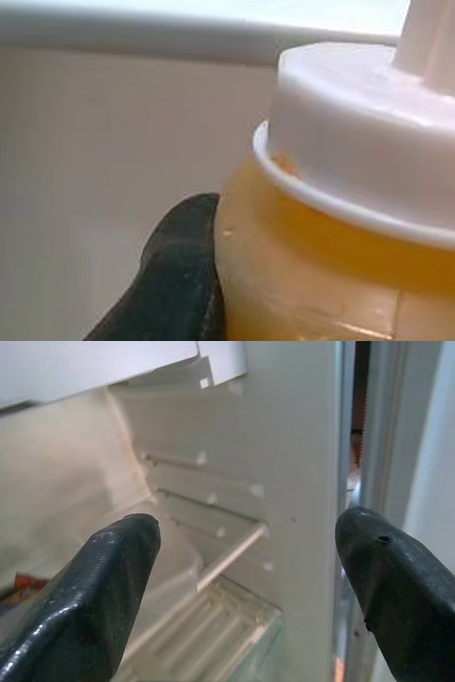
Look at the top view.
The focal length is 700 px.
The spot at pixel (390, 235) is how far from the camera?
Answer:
6.0 centimeters
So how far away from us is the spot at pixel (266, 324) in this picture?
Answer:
6.4 centimeters
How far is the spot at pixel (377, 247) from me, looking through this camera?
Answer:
6.1 centimeters
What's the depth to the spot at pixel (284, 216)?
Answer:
6.7 centimeters
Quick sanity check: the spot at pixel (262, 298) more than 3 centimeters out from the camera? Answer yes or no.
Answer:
yes
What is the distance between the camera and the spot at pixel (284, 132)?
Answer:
6.6 centimeters
